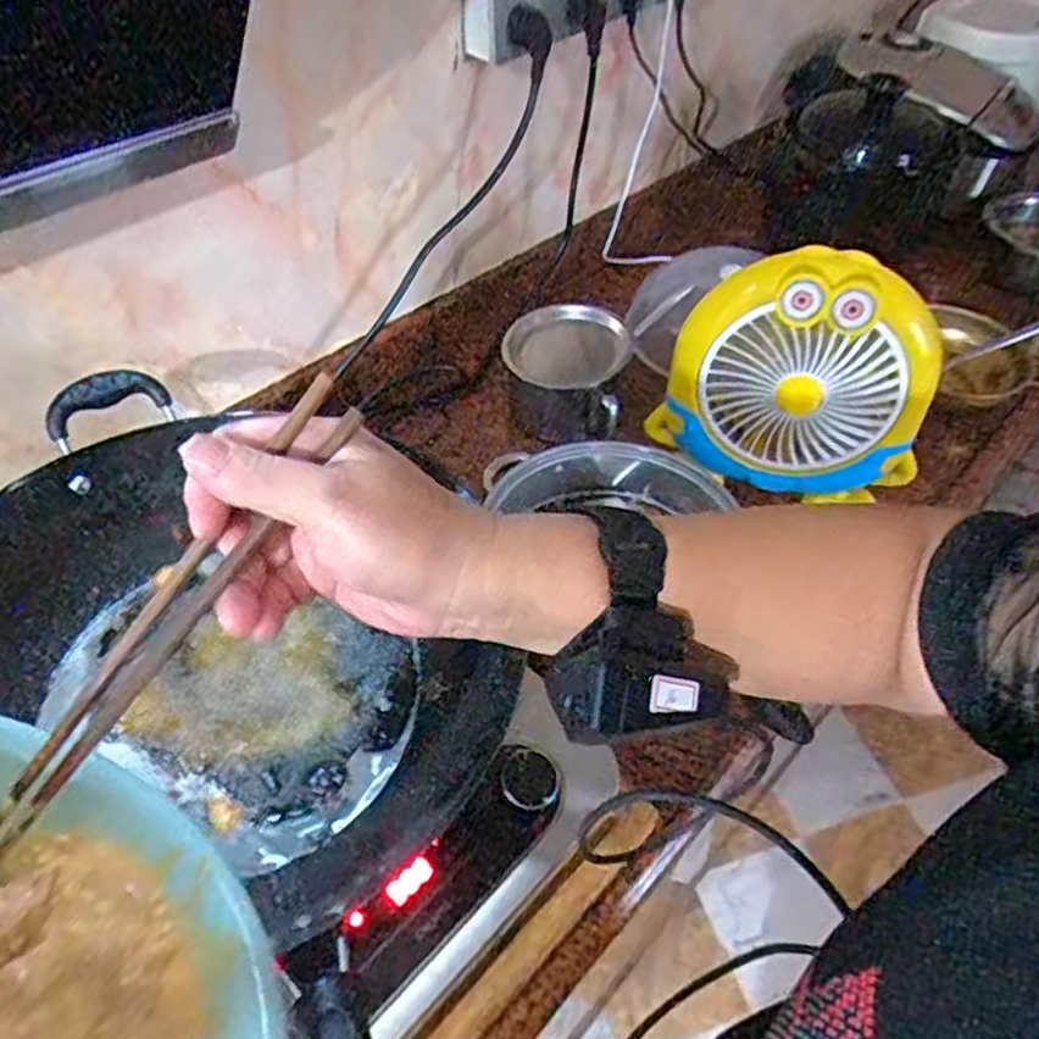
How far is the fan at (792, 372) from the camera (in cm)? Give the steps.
Edges: (668, 372), (942, 372)
Real size ≈ 27.6 cm
Size in the image = 942 − 668 = 274 px
Focal length ≈ 800 px
Depth = focal length × real size ÷ size in the image = 800 × 27.6 ÷ 274 = 80.6 cm
